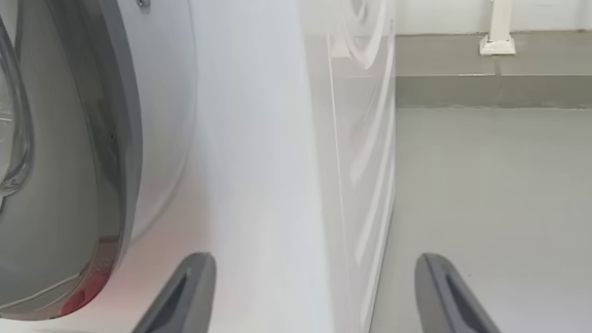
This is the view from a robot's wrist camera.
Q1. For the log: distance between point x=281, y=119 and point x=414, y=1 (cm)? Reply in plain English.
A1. Taking depth into account, point x=281, y=119 and point x=414, y=1 are 112.6 cm apart.

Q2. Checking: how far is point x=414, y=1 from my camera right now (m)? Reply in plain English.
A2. Point x=414, y=1 has a depth from the camera of 1.336 m.

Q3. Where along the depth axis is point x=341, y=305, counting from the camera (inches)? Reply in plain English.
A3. The range from the camera to point x=341, y=305 is 17.5 in.

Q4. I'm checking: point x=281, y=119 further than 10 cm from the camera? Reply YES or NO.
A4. YES.

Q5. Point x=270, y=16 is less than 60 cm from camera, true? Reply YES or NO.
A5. YES.

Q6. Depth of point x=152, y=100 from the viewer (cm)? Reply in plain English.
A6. From where the picture was taken, point x=152, y=100 is about 36.4 cm away.

